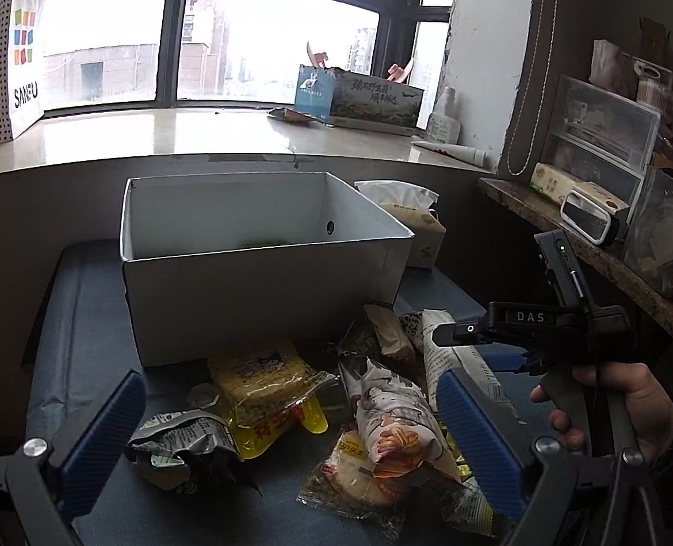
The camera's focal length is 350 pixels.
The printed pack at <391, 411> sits 222 millimeters from the camera.
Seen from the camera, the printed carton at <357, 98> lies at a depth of 860 millimeters.
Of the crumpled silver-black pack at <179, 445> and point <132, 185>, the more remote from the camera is point <132, 185>.
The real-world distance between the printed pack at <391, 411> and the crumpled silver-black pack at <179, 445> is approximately 138 millimeters.
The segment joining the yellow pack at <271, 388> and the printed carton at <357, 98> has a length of 823 millimeters.
